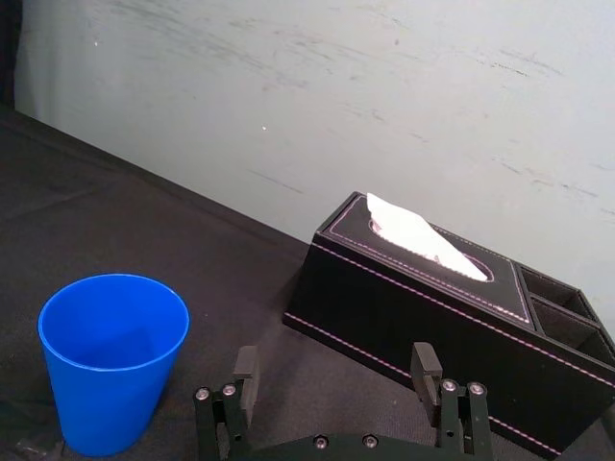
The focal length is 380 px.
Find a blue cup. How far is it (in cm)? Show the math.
Pixel: (113, 328)
Endpoints: (102, 275), (140, 435)
Size in the image = sqrt((140 - 102)^2 + (435 - 275)^2) = 164 px
True size ≈ 8.9 cm
Distance = focal length * true size / size in the image = 380 * 8.9 / 164 = 20.6 cm
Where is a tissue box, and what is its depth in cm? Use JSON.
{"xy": [520, 331], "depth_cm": 26.0}
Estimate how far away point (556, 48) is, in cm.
51.8
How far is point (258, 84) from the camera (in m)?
0.678
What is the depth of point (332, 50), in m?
0.616
